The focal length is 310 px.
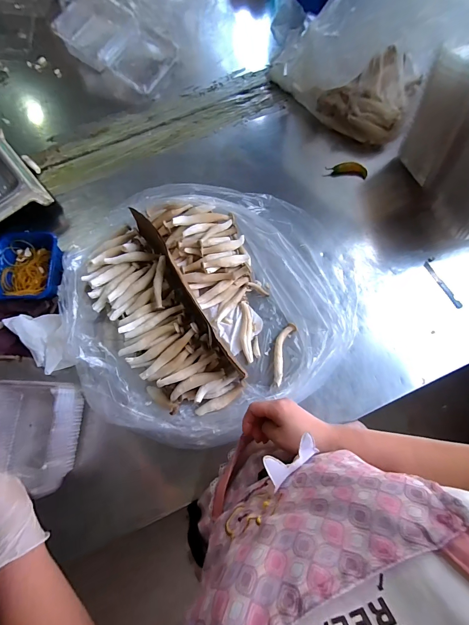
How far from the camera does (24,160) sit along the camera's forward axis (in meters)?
0.691

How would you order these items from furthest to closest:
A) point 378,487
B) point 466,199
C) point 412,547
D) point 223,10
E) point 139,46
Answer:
point 223,10 → point 139,46 → point 466,199 → point 378,487 → point 412,547

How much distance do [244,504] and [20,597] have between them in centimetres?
24.2

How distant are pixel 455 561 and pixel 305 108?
0.842 meters

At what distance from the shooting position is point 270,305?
63.9cm

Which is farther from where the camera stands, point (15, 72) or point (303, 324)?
point (15, 72)

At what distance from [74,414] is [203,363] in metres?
0.242

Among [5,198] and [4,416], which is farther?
[5,198]

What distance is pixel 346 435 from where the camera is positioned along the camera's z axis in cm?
39.4

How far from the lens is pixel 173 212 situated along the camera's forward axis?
0.626m

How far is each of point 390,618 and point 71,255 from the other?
24.94 inches

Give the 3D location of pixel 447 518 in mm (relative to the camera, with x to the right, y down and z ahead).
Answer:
(142, 137, 206)

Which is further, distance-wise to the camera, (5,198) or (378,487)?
(5,198)

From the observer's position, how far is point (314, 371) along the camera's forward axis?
557 millimetres

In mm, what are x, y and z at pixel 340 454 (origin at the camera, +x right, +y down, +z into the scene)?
(114, 153, 333)

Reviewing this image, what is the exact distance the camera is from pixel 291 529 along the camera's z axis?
242 millimetres

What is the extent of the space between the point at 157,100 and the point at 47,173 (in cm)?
32.1

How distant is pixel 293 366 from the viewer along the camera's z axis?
0.596 meters

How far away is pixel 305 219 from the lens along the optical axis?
0.668 m

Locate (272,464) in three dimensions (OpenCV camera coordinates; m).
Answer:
(0.037, 0.148, 0.301)

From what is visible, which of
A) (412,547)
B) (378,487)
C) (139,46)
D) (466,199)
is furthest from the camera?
(139,46)

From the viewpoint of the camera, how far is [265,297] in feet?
2.103

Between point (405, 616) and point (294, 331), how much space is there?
1.508ft
